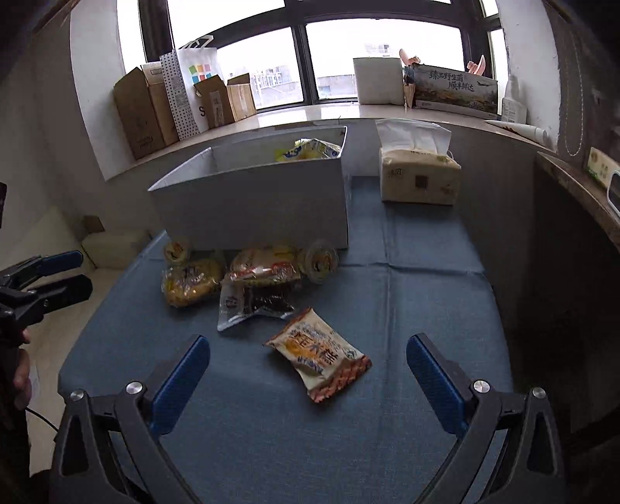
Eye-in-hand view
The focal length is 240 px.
Of the spot at (329, 104) and the spot at (492, 294), the more remote from the camera is the spot at (329, 104).
Checking the spot at (399, 458) against the spot at (193, 170), the one with less depth is the spot at (399, 458).
The distance between the lens and the spot at (369, 254) is 11.4 in.
The 3D distance between the spot at (492, 294) and the spot at (193, 170) comes to 20.3 in.
The spot at (426, 455) and the spot at (399, 458) are 0.8 in apart.
